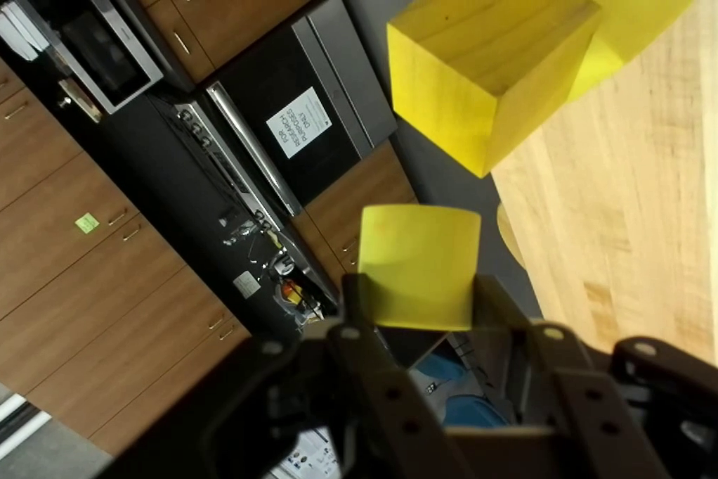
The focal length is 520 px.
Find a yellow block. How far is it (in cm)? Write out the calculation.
Location: (417, 257)
Edges: (412, 328), (422, 205)
Size in the image = √((422 − 412)² + (328 − 205)²) = 123 px
Physical size ≈ 3.7 cm
Depth = focal length × physical size / size in the image = 520 × 3.7 / 123 = 15.6 cm
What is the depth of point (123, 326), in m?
2.76
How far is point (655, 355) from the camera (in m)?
0.11
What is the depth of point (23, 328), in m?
2.50
